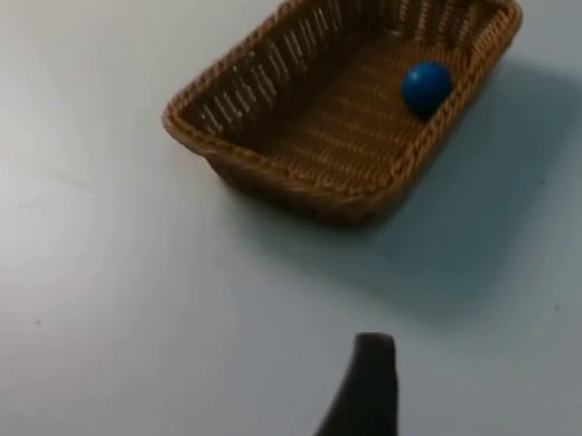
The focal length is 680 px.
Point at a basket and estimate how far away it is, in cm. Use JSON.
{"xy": [299, 117], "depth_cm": 59.2}
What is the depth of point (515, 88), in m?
0.63
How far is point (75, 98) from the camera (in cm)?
61.5
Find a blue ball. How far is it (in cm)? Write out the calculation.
Location: (429, 82)
Edge pixels: (409, 107), (443, 65)
Size in the image = √((443 − 409)² + (107 − 65)²) = 54 px
True size ≈ 4.5 cm
Distance = focal length × true size / size in the image = 680 × 4.5 / 54 = 56.7 cm
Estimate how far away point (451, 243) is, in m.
0.50
